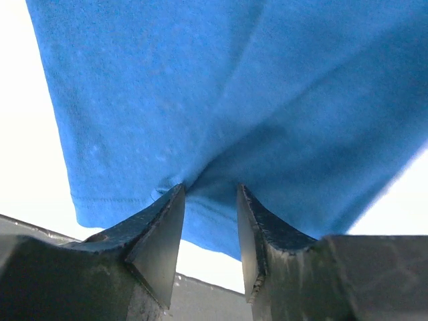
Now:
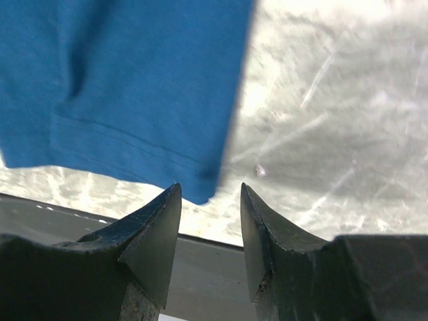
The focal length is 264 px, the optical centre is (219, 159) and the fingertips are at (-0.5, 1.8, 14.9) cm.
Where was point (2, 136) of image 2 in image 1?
[83, 199]
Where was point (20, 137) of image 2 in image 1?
[103, 201]
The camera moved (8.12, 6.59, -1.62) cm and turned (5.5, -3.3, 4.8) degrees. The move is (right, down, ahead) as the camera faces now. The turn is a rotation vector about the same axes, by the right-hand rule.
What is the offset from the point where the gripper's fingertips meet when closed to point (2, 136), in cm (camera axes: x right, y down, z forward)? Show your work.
Same point in image 1: (83, 199)
Lens distortion: small
Without the rotation = (83, 199) rotated by (-5.5, 3.3, -4.8) degrees = (104, 235)
Disparity in x = 104 - 2 = 102 px
Pixels from centre = 104 - 219 = -115 px
Depth = (focal length · move right - pixels from centre · move ahead) / disparity = (264 · 8.12 - (-115) · (-1.62)) / 102 = (2143.68 - 186.3) / 102 = 1957.38 / 102 = 19.2 cm
Right of the camera ≈ -16.1 cm
Down from the camera ≈ -1.6 cm
Offset = (right, down, depth) - fingertips = (-16.1, -1.6, 19.2) - (-0.5, 1.8, 14.9) = (-15.6, -3.4, 4.3) cm
Between the fingers? no
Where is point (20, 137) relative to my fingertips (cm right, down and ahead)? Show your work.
Same point in image 1: (103, 201)
Lens distortion: small
Without the rotation = (103, 201) rotated by (-5.5, 3.3, -4.8) degrees = (123, 235)
Disparity in x = 123 - 20 = 103 px
Pixels from centre = 123 - 219 = -96 px
Depth = (focal length · move right - pixels from centre · move ahead) / disparity = (264 · 8.12 - (-96) · (-1.62)) / 103 = (2143.68 - 155.52) / 103 = 1988.16 / 103 = 19.3 cm
Right of the camera ≈ -14.8 cm
Down from the camera ≈ -1.6 cm
Offset = (right, down, depth) - fingertips = (-14.8, -1.6, 19.3) - (-0.5, 1.8, 14.9) = (-14.3, -3.4, 4.4) cm
Between the fingers? no
